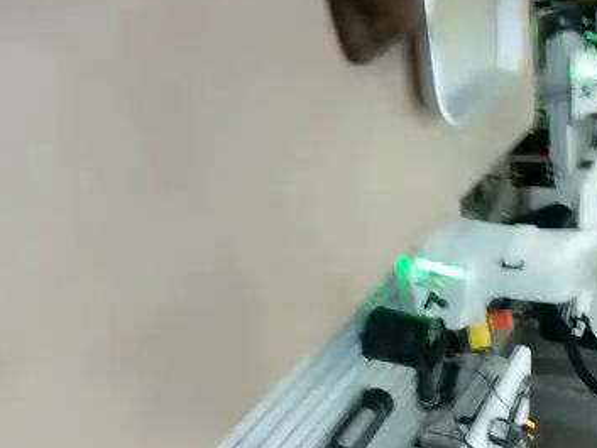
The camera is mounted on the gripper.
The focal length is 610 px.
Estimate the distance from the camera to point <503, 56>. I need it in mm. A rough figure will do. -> The camera is 781 millimetres from point <503, 56>.
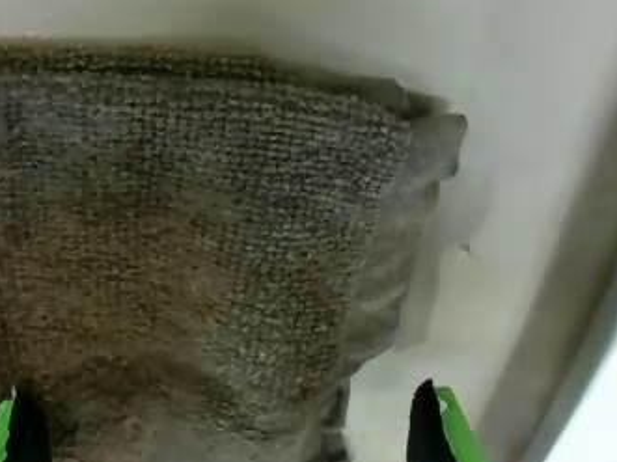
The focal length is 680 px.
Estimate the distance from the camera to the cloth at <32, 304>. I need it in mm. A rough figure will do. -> The camera is 121 millimetres from the cloth at <32, 304>.
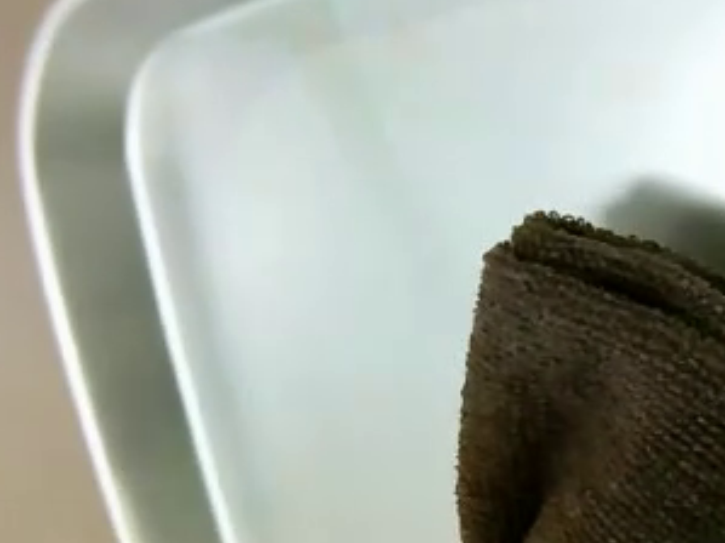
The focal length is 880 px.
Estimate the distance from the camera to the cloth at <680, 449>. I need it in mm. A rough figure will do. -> The camera is 102 millimetres from the cloth at <680, 449>.
